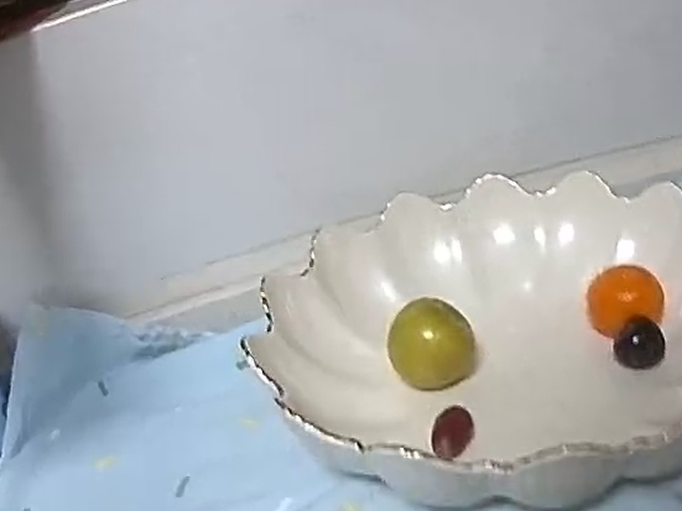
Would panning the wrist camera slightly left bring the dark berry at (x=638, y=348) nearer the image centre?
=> no
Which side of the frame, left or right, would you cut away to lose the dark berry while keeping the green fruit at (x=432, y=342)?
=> right
